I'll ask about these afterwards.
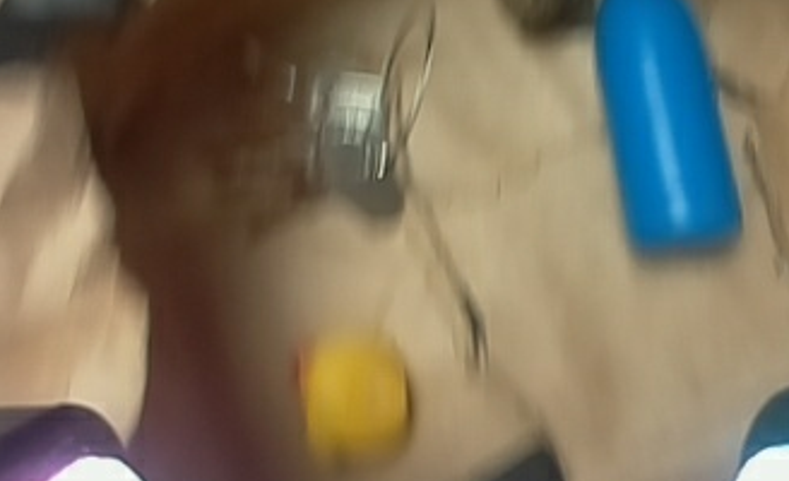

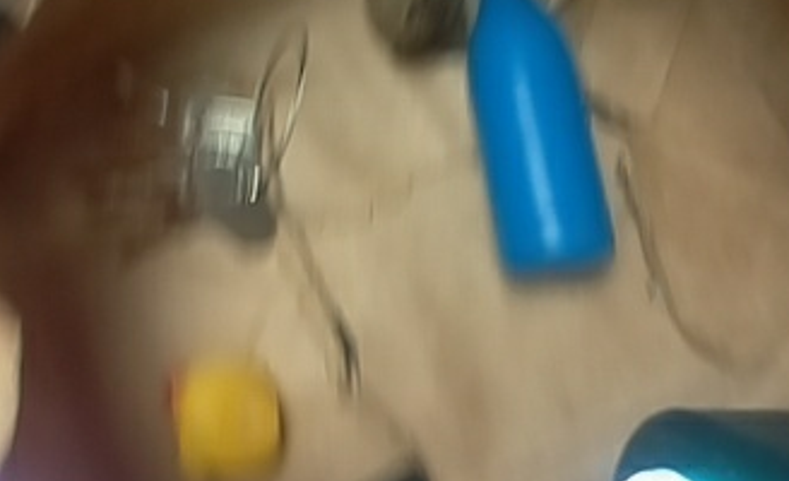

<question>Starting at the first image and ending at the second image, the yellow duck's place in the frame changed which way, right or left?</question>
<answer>Left.</answer>
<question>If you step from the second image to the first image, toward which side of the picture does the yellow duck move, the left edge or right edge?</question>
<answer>Right edge.</answer>
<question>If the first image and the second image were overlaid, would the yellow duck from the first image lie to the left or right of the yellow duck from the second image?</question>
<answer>Right.</answer>
